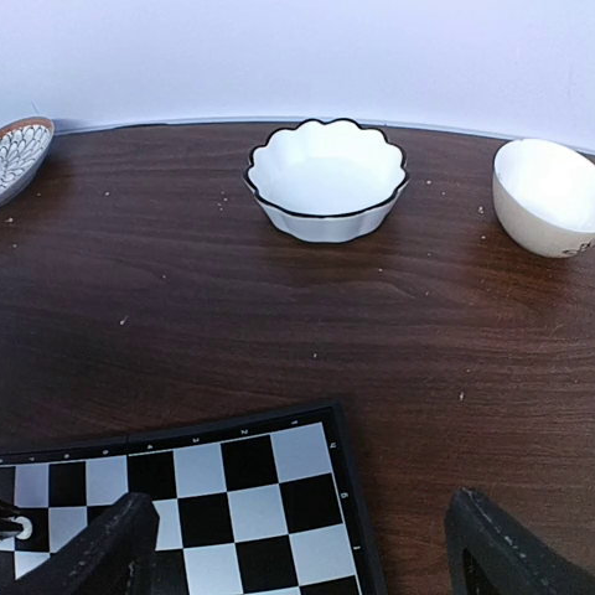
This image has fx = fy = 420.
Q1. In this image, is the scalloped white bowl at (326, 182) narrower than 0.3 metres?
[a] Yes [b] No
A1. a

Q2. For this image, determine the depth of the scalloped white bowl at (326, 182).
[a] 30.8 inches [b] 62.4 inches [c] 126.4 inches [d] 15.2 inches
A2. d

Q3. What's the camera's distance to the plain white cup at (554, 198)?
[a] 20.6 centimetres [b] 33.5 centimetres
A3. b

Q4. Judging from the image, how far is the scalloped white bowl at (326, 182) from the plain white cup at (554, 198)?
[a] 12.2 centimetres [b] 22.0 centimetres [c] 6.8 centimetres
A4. b

